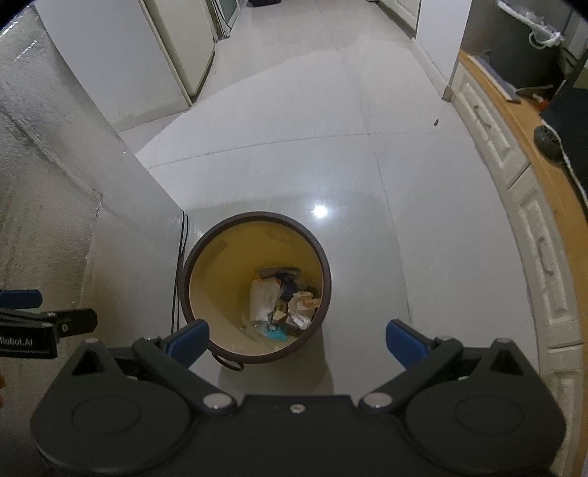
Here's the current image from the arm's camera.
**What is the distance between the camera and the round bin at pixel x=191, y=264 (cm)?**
about 44 centimeters

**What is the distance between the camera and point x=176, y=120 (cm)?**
about 96 centimeters

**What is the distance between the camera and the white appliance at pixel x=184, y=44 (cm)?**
about 79 centimeters

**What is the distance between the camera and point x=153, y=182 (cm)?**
about 58 centimeters

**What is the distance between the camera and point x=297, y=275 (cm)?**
about 62 centimeters

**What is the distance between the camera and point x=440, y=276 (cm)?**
about 65 centimeters

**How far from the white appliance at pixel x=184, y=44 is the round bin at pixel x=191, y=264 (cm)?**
about 99 centimeters

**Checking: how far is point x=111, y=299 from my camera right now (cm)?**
about 41 centimeters

